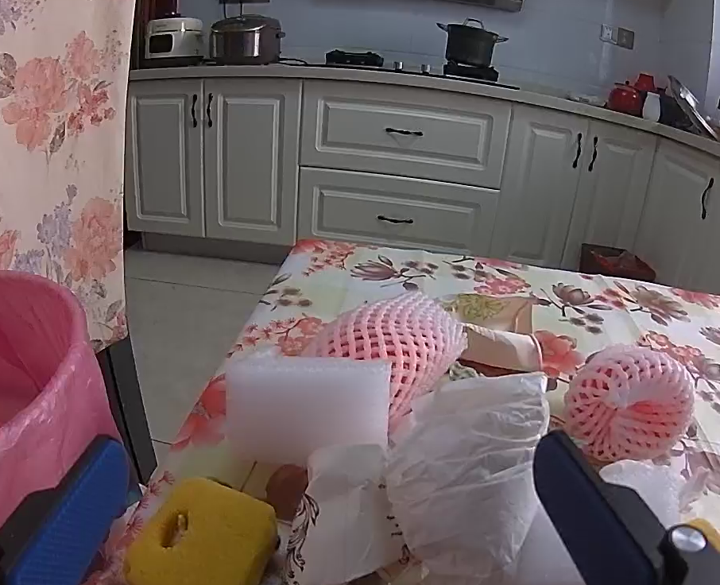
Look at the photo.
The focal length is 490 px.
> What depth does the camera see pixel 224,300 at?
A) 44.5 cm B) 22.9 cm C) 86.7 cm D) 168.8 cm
D)
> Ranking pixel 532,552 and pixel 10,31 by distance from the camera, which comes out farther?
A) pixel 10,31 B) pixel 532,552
A)
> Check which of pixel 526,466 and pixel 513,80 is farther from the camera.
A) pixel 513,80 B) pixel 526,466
A)
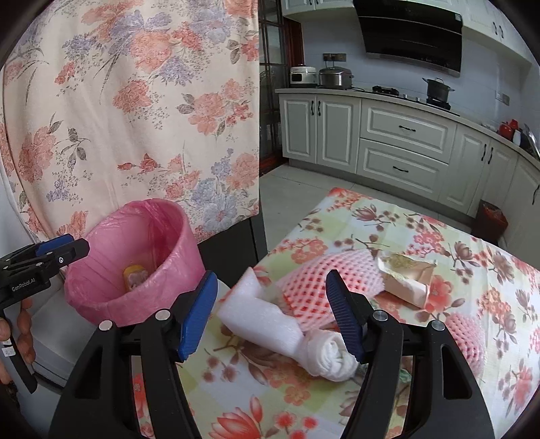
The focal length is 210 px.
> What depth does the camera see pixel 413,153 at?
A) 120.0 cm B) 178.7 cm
A)
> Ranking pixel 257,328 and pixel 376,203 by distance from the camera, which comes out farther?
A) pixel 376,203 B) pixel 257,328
A)
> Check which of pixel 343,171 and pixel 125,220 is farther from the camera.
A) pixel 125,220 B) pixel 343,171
B)
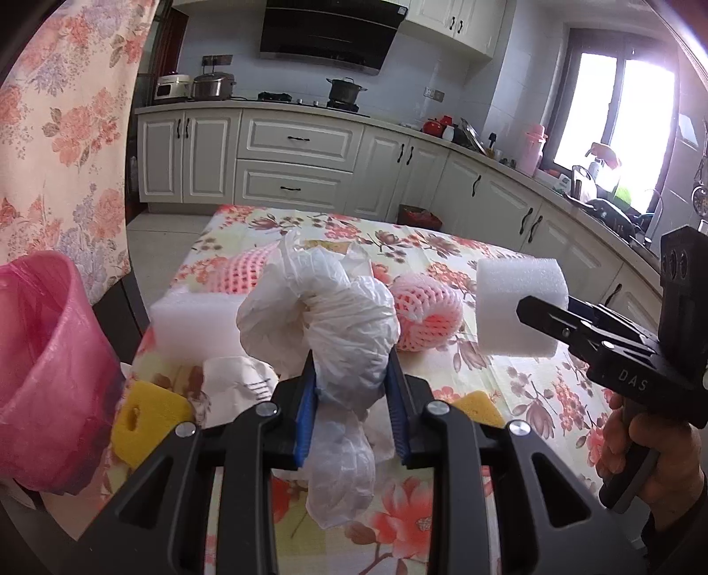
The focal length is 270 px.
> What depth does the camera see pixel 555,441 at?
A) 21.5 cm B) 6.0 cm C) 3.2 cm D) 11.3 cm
A)
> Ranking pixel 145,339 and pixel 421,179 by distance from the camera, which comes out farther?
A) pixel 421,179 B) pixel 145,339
A)
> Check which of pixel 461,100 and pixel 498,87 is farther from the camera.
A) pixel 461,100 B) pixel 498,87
A)
